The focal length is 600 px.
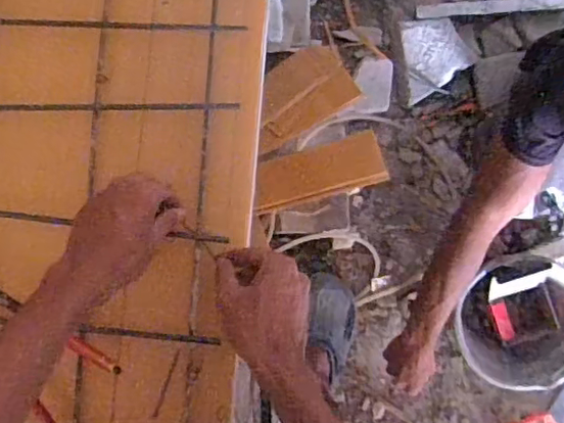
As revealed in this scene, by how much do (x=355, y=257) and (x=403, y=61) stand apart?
0.456 metres

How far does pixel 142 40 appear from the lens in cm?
64.3

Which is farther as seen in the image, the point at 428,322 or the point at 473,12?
the point at 473,12

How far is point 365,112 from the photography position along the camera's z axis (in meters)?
1.339

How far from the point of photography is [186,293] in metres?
0.653

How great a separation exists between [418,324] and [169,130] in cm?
59.5

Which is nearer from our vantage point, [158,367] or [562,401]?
[158,367]

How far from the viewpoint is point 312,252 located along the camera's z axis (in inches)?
55.45

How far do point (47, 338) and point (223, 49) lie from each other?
35.2cm

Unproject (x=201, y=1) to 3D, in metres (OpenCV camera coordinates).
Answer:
(-0.089, -0.233, 0.637)

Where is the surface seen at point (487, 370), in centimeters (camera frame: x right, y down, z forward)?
(42.2, 32.1, 133.7)

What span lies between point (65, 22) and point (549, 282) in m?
1.053

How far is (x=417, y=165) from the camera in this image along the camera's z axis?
4.545 ft

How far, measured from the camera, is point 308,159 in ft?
4.228

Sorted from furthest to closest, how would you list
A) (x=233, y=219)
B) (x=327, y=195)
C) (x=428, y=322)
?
(x=327, y=195), (x=428, y=322), (x=233, y=219)

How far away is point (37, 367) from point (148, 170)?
0.279m

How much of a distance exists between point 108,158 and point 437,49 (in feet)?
3.047

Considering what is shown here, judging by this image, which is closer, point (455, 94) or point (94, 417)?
point (94, 417)

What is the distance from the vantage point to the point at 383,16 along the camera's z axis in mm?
1405

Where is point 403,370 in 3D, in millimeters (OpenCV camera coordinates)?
(202, 263, 1081)

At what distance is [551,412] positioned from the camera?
139.4cm

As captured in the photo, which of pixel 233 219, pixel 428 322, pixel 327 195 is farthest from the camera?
pixel 327 195

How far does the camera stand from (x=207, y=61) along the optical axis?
63.7cm
